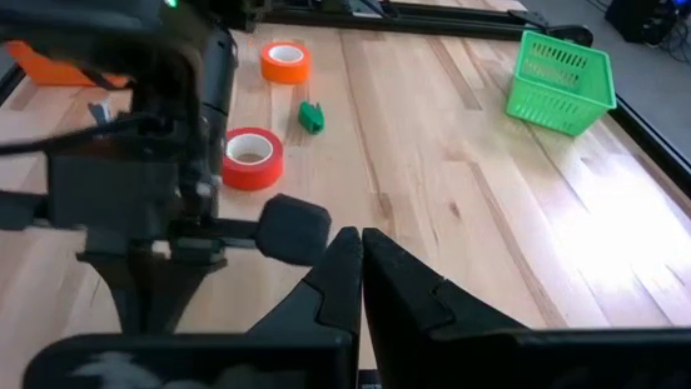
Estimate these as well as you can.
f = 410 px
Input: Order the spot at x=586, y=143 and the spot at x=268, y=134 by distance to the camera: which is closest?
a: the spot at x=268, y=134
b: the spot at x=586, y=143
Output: a
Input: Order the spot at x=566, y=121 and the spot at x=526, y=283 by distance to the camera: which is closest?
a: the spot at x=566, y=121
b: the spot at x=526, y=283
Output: b
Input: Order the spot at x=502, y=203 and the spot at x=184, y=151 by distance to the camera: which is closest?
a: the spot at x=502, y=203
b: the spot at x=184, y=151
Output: b
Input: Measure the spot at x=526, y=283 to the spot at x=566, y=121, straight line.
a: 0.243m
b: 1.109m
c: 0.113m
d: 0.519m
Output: a
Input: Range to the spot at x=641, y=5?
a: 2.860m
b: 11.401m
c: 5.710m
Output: a
